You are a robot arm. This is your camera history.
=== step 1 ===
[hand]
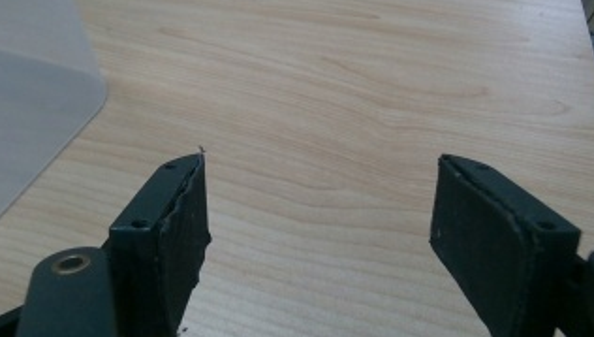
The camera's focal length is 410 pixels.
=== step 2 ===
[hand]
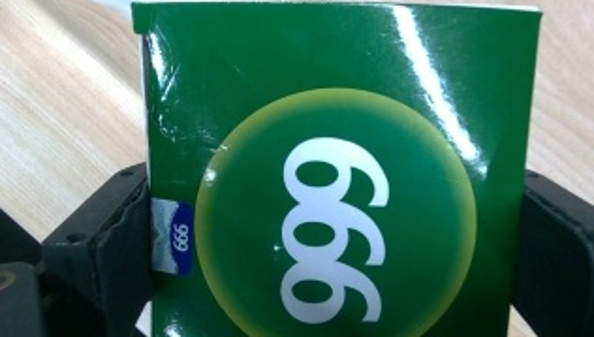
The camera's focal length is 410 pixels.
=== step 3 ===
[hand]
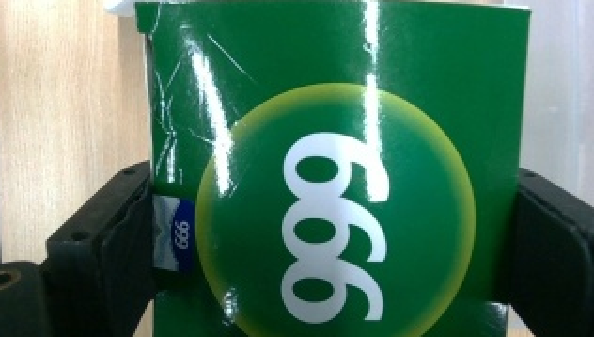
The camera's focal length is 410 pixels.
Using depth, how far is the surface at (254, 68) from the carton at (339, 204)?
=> Close to 0.029 m.
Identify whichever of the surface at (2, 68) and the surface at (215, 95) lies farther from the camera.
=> The surface at (2, 68) is farther.
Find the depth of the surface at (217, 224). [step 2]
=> Maybe 0.080 m.
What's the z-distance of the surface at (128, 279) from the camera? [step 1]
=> The camera is 0.069 m from the surface at (128, 279).
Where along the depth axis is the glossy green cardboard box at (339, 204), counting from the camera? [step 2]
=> Somewhere near 0.078 m.
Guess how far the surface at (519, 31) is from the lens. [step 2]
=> It's 0.072 m away.
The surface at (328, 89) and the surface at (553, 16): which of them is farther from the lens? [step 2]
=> Looks like the surface at (553, 16).
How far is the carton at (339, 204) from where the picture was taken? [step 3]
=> 0.077 m from the camera.
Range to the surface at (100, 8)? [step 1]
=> I'd say 0.296 m.
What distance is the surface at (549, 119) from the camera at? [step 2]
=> 0.238 m.
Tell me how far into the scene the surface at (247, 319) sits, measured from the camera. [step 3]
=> I'd say 0.082 m.
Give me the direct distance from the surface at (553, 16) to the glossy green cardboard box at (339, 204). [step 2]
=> About 0.232 m.
